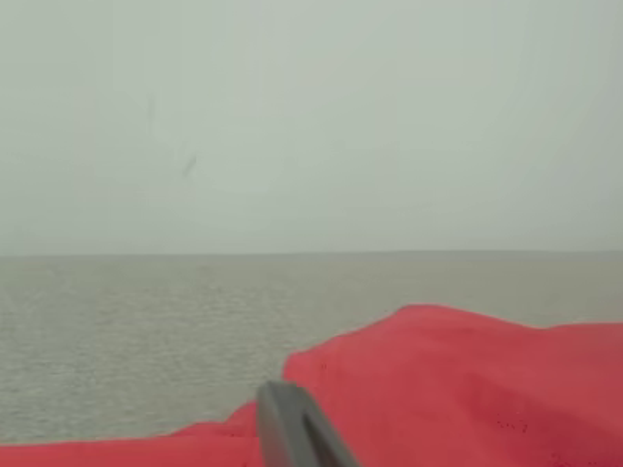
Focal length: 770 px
closer one (the spot at column 297, row 101, the spot at column 480, row 373) = the spot at column 480, row 373
more distant of the spot at column 441, row 221 / the spot at column 251, row 141 = the spot at column 441, row 221
distance camera to the spot at column 601, row 210 = 75.7cm
distance camera to the spot at column 554, row 85 = 67.4cm
the spot at column 513, row 7 range from camera = 62.8cm
the spot at column 297, row 101 distance from the spot at column 554, row 85 = 21.4cm
measured distance the spot at column 601, row 210 to the spot at column 441, row 221 = 16.0cm
the spot at column 480, row 373 to the spot at column 513, row 7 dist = 40.7cm
